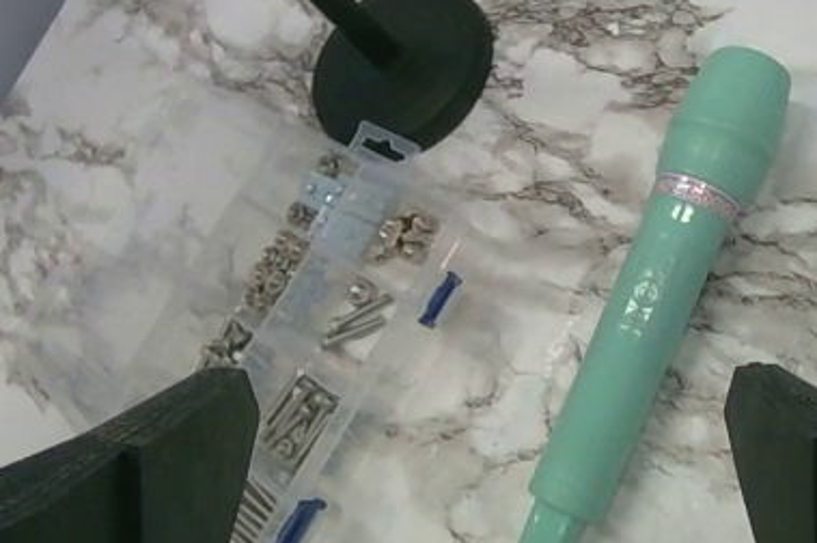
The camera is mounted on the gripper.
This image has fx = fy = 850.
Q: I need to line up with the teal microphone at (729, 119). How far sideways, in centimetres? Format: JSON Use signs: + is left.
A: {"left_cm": -9.0}
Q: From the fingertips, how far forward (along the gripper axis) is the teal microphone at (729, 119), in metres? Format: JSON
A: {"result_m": 0.183}
